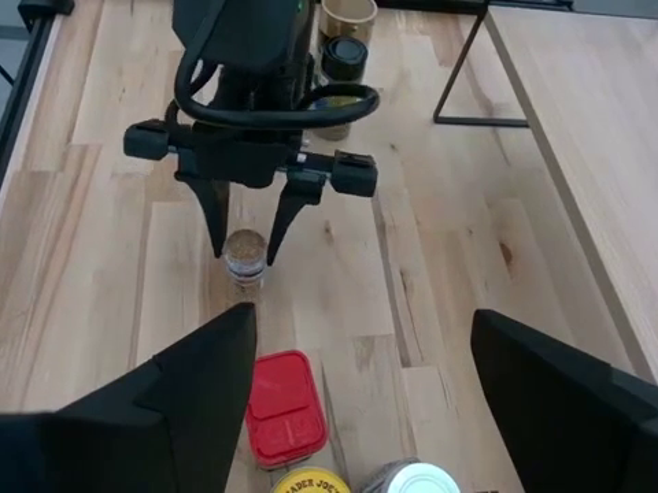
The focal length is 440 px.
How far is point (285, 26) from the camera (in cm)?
21.1
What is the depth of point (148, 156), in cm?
31.0
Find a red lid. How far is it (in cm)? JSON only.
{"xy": [285, 419], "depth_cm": 27.7}
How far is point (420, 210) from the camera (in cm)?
47.5
